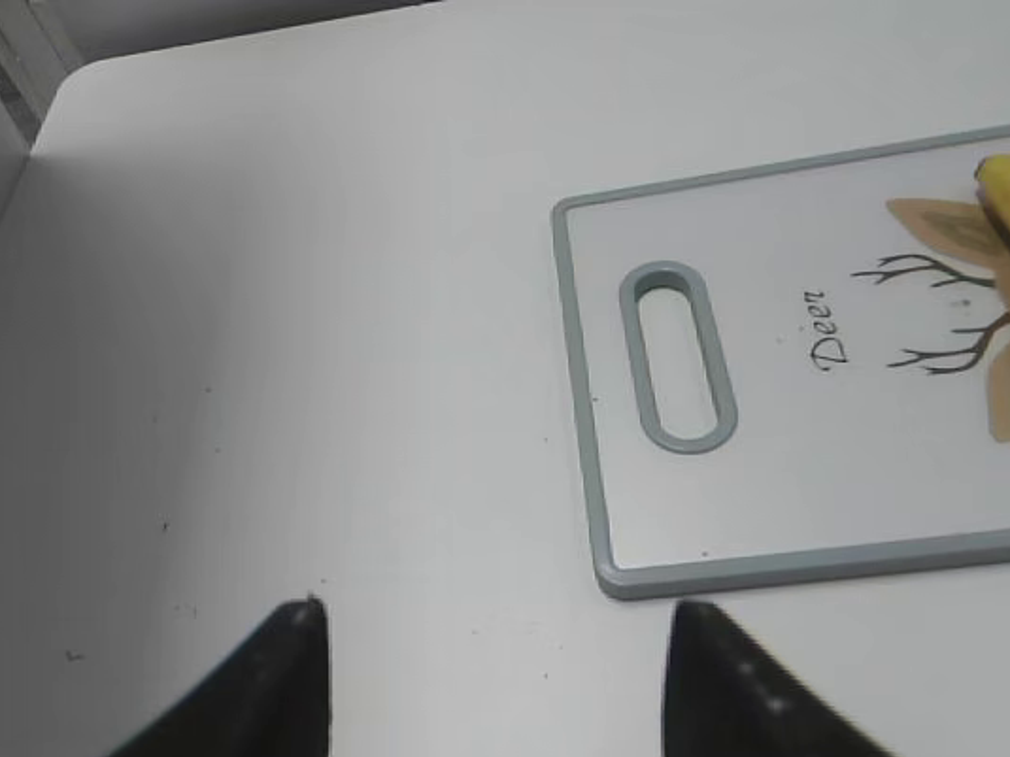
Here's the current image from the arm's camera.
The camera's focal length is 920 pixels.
> Suppose the image is cut down the middle and the two halves trade places. Would the handle then sit in the left-hand half?
yes
> After a left-right mirror of this image, would the handle sit in the left or right half?
left
